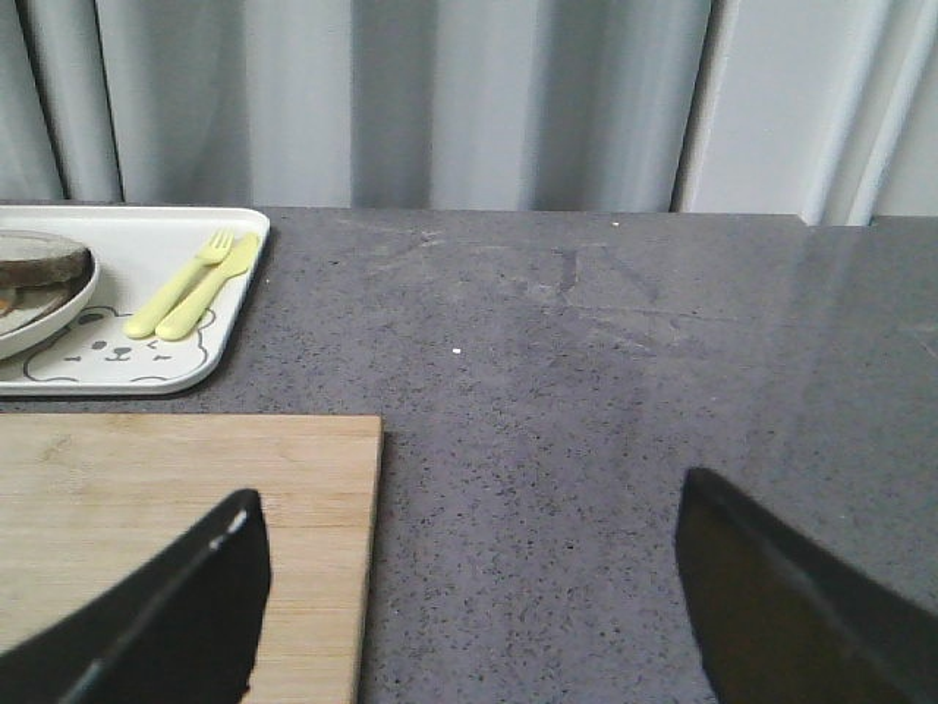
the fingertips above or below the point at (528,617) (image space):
above
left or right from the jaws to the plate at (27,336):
left
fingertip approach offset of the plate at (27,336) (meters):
0.332
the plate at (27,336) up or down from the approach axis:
down
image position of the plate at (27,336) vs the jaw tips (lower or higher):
higher
